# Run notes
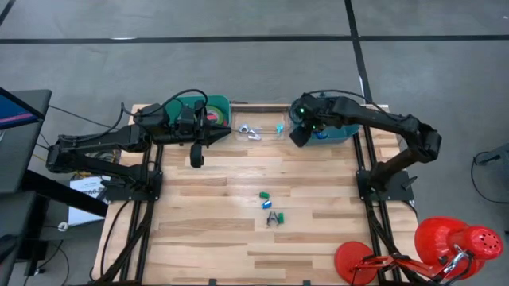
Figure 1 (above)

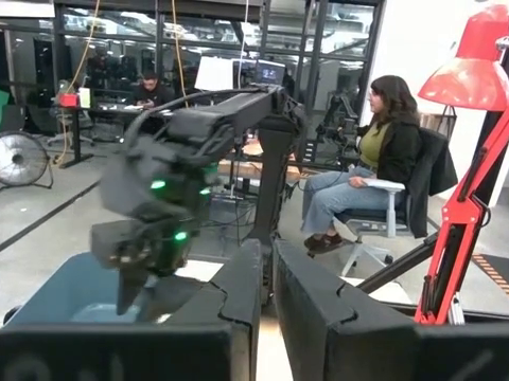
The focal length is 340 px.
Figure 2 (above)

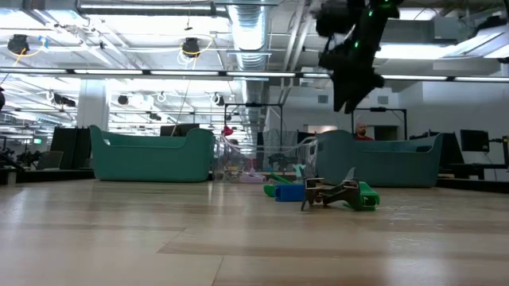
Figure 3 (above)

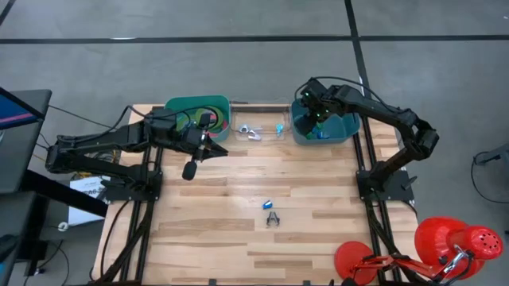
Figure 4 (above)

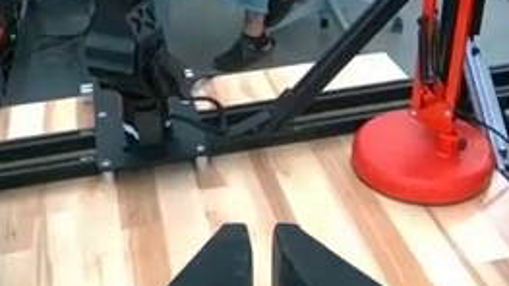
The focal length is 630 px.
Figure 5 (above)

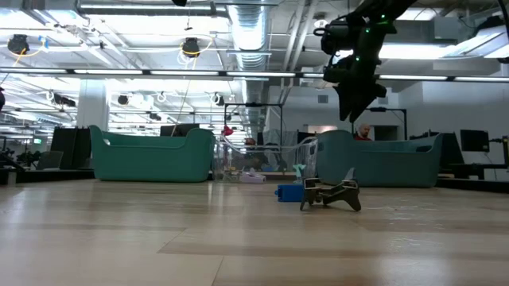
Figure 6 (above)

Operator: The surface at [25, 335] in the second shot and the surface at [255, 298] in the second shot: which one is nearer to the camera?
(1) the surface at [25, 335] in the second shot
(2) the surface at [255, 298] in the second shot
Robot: (1)
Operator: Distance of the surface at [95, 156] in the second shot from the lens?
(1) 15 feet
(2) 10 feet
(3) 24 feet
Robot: (1)
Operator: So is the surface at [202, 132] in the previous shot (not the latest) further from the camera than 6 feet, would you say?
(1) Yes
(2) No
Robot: (2)
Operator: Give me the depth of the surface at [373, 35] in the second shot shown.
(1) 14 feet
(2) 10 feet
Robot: (1)
